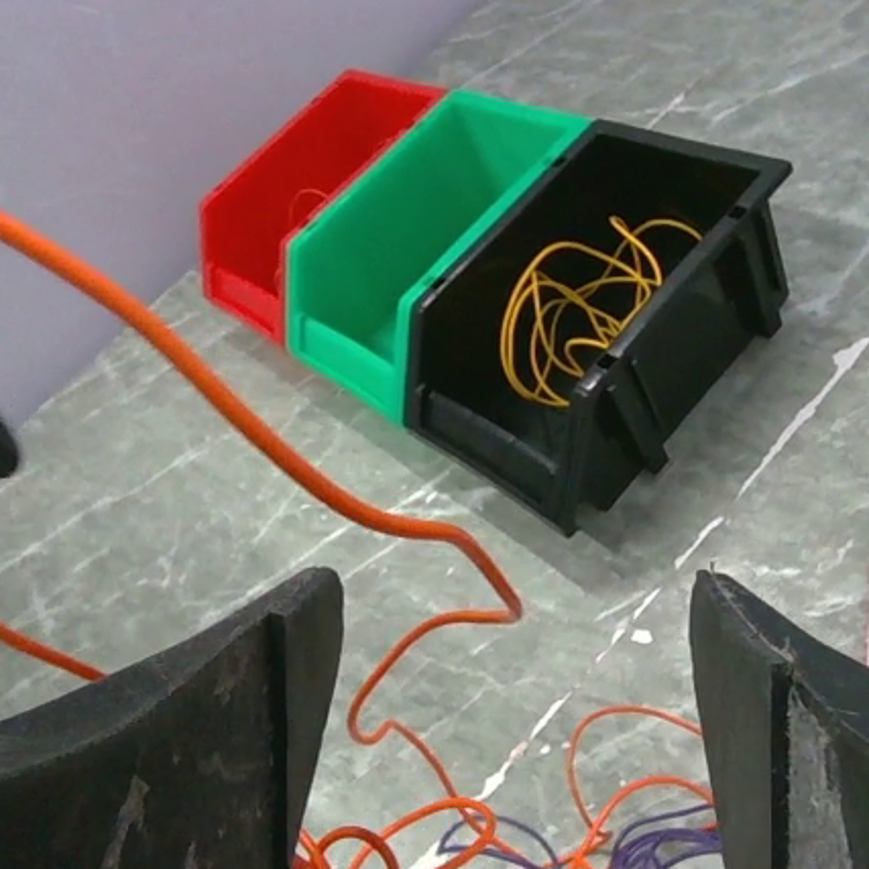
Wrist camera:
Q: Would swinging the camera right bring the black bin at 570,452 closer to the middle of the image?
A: yes
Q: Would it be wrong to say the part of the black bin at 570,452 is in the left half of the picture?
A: yes
